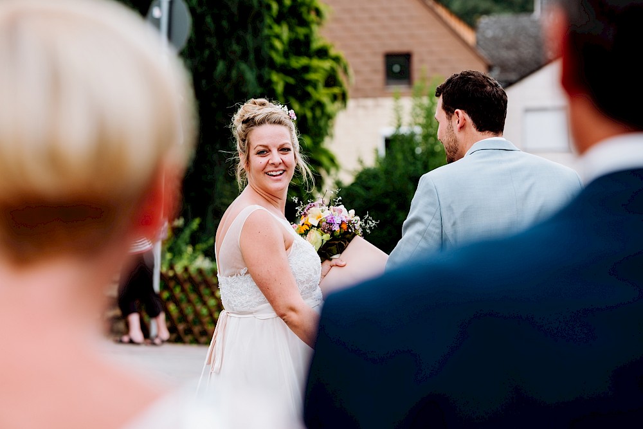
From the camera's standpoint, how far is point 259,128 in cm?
384

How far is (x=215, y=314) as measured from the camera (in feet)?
35.2

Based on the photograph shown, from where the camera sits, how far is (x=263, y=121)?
151 inches

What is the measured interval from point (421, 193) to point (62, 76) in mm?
2158

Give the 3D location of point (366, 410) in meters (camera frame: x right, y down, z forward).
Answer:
(0.06, 0.25, 1.02)

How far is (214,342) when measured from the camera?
3.72 meters

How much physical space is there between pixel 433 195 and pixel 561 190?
1.59 ft

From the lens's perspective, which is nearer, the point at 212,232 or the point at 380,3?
the point at 212,232

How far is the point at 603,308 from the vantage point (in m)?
1.01

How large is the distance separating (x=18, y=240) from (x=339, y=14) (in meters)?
27.6

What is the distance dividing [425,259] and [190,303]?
1013 cm

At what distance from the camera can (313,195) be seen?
1251 cm

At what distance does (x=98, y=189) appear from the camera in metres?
0.92

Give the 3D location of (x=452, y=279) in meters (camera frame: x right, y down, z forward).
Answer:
(0.16, 0.08, 1.00)

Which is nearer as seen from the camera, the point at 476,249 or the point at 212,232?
the point at 476,249

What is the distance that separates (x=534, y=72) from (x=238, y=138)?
2734cm

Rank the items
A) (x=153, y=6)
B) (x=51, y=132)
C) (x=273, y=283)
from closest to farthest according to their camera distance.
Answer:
(x=51, y=132)
(x=273, y=283)
(x=153, y=6)

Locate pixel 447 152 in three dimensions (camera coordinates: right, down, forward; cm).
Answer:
(54, -27, 344)

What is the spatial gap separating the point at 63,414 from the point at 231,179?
13.2m

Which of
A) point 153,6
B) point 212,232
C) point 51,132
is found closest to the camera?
point 51,132

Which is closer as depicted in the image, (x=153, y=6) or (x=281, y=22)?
(x=153, y=6)

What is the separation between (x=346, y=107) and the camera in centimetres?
1773

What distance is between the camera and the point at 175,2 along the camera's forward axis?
9.70 meters
